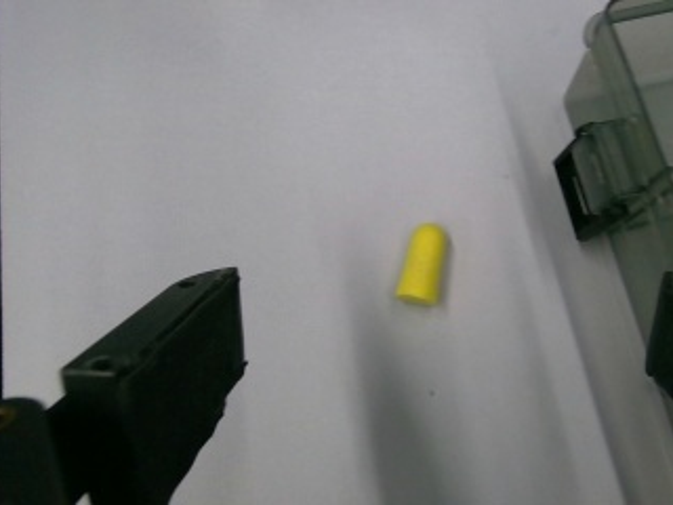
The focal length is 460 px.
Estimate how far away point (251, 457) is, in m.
0.135
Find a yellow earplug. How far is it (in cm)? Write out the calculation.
Pixel: (427, 243)
Edges: (416, 301), (429, 224)
Size in the image = sqrt((429 - 416)**2 + (301 - 224)**2) = 78 px
Actual size ~ 2.4 cm
Distance = focal length * actual size / size in the image = 460 * 2.4 / 78 = 14.2 cm
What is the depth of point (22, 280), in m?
0.153
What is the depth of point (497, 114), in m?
0.157
